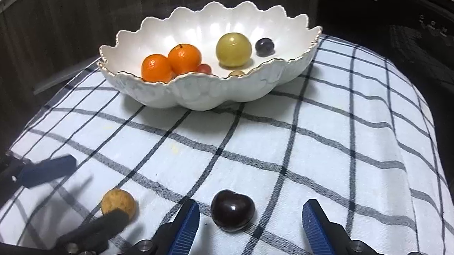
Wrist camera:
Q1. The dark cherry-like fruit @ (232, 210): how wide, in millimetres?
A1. I'd say 28 millimetres.

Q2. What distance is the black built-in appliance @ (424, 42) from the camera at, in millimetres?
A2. The depth is 284 millimetres.

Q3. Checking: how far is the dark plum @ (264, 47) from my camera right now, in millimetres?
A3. Roughly 290 millimetres.

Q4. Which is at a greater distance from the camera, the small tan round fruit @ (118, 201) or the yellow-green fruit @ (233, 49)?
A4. That's the yellow-green fruit.

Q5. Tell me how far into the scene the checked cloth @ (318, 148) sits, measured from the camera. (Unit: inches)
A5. Looks like 7.4 inches.

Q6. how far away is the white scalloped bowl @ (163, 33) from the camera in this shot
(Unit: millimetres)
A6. The camera is 316 millimetres from the white scalloped bowl @ (163, 33).

